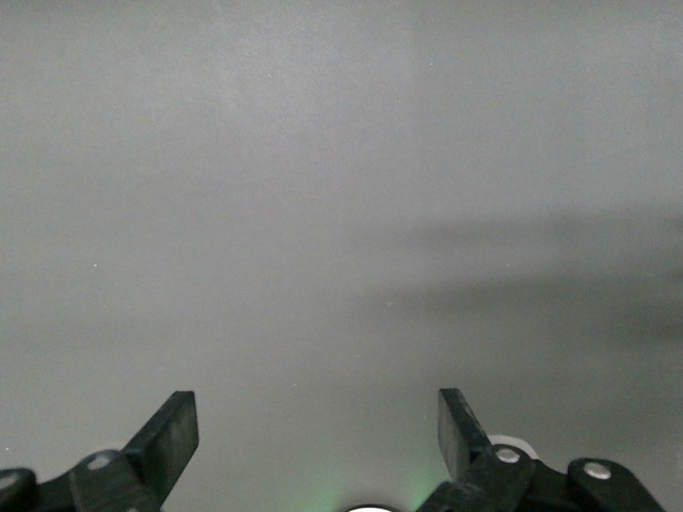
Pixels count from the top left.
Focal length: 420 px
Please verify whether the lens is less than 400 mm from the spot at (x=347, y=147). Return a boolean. false
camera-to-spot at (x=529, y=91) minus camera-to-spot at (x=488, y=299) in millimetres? -76 mm
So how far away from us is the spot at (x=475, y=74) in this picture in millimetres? 458 mm
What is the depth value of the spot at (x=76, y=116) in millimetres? 497 mm
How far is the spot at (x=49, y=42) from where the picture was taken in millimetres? 474 mm
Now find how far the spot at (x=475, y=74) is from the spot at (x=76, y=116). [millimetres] 474 mm
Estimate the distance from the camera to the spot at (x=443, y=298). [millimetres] 539 mm
